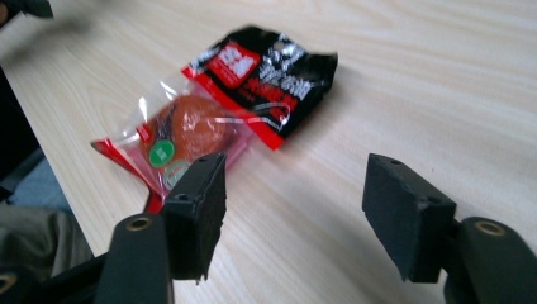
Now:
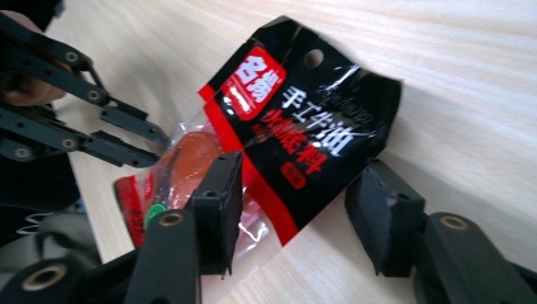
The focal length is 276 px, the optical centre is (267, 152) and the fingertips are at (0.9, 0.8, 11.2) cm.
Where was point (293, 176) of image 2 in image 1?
[278, 115]
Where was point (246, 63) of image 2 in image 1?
[225, 53]
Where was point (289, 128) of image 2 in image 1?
[268, 88]
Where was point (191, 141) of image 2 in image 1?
[185, 101]
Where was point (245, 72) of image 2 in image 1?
[226, 58]
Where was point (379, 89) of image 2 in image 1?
[323, 59]
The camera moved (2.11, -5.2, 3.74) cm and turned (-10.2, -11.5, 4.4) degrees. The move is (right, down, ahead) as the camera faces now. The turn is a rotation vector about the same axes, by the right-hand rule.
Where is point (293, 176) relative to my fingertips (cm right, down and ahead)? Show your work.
Same point in image 1: (278, 115)
Lens distortion: small
Corrected for the turn = (278, 115) rotated by (10.2, 11.5, -4.4) degrees = (331, 58)
Disparity in y = 58 - 176 = -118 px
Pixels from centre = 58 - 152 = -94 px
Depth = (focal length * move down - pixels from centre * move ahead) / disparity = (276 * (-5.2) - (-94) * 3.74) / (-118) = (-1435.2 - (-351.56)) / (-118) = -1083.64 / (-118) = 9.2 cm
Right of the camera = (x - centre x) * depth / focal length = (293 - 267) * 9.2 / 276 = 0.9 cm
Down from the camera = (y - centre y) * depth / focal length = (176 - 152) * 9.2 / 276 = 0.8 cm
From the fingertips = (right, down, depth) - fingertips = (0.9, 0.8, 9.2) - (0.9, 0.8, 11.2) = (0.0, 0.0, -2.0) cm
Between the fingers? yes
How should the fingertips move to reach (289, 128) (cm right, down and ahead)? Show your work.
Same point in image 1: (268, 88)
Lens distortion: small
Corrected for the turn = (268, 88) rotated by (10.2, 11.5, -4.4) degrees = (319, 29)
Disparity in y = 29 - 128 = -99 px
Pixels from centre = 29 - 152 = -123 px
Depth = (focal length * move down - pixels from centre * move ahead) / disparity = (276 * (-5.2) - (-123) * 3.74) / (-99) = (-1435.2 - (-460.02)) / (-99) = -975.18 / (-99) = 9.9 cm
Right of the camera = (x - centre x) * depth / focal length = (289 - 267) * 9.9 / 276 = 0.8 cm
Down from the camera = (y - centre y) * depth / focal length = (128 - 152) * 9.9 / 276 = -0.9 cm
From the fingertips = (right, down, depth) - fingertips = (0.8, -0.9, 9.9) - (0.9, 0.8, 11.2) = (-0.1, -1.7, -1.3) cm
Between the fingers? no
